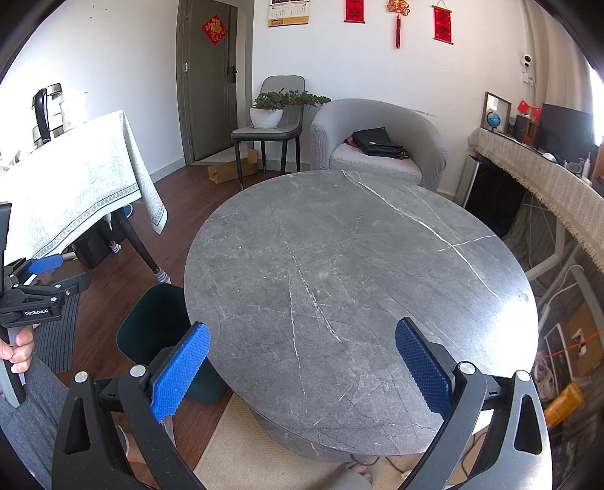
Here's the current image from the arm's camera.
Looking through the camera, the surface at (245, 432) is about 0.474 m away.
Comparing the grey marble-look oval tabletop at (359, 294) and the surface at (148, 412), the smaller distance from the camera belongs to the surface at (148, 412).
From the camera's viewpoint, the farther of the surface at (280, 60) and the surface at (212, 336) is the surface at (280, 60).
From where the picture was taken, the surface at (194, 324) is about 0.098 m away.
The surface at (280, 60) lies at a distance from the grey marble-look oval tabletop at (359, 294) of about 1.852 m.
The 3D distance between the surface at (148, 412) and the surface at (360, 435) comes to 0.131 m.
